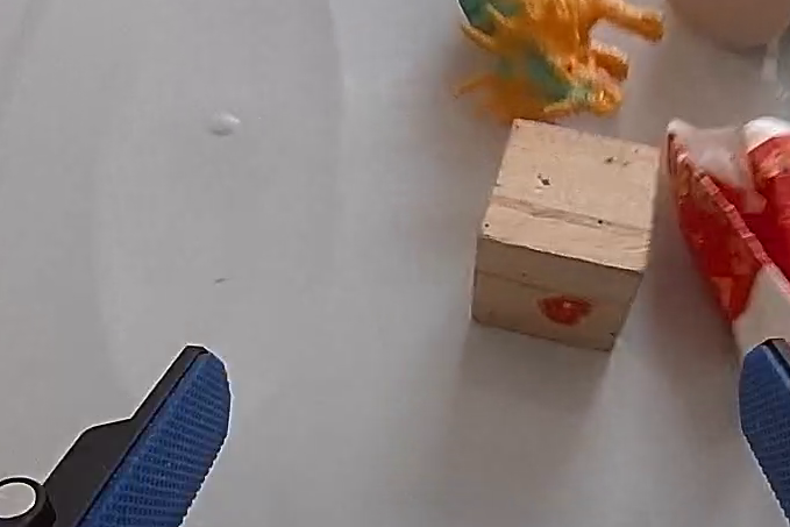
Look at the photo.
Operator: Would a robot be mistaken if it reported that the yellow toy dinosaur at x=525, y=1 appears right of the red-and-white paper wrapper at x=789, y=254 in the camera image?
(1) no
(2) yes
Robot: 2
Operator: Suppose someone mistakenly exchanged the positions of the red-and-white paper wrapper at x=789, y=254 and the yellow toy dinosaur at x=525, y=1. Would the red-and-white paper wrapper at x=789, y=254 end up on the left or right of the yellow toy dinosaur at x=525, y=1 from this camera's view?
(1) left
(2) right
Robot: 1
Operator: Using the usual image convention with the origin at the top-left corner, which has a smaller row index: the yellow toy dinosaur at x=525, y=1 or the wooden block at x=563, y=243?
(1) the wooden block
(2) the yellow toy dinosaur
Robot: 2
